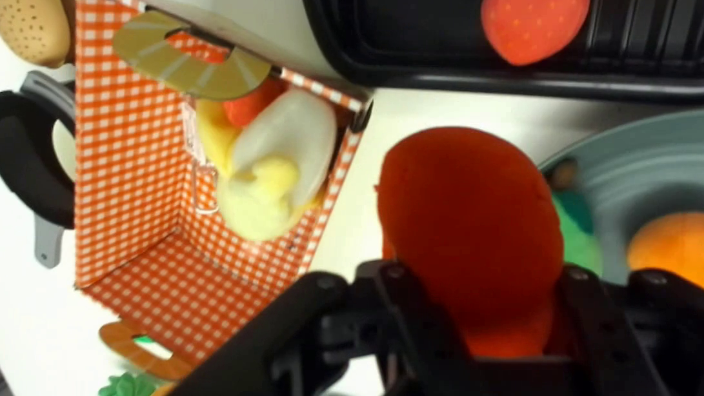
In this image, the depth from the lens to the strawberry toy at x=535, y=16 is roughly 240 mm.
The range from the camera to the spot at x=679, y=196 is 281 mm.
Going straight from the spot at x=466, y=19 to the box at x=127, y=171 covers 272 mm.
